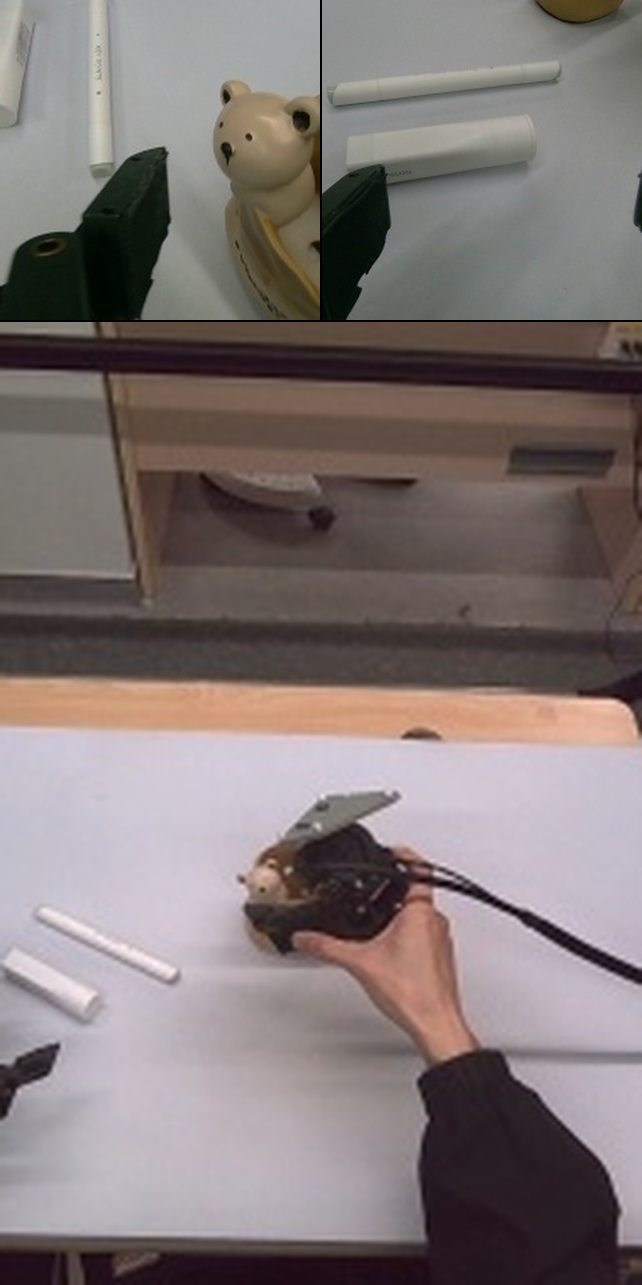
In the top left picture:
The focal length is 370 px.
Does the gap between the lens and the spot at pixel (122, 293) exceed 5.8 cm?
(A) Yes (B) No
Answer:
(A)
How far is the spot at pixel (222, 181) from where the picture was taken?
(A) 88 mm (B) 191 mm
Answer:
(B)
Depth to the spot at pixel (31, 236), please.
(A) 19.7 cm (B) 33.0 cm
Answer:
(A)
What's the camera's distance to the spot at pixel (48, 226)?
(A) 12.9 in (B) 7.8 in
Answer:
(B)
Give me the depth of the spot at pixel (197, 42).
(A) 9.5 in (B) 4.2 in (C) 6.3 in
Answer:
(A)
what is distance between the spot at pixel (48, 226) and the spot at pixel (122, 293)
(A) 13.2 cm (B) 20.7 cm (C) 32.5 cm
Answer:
(A)
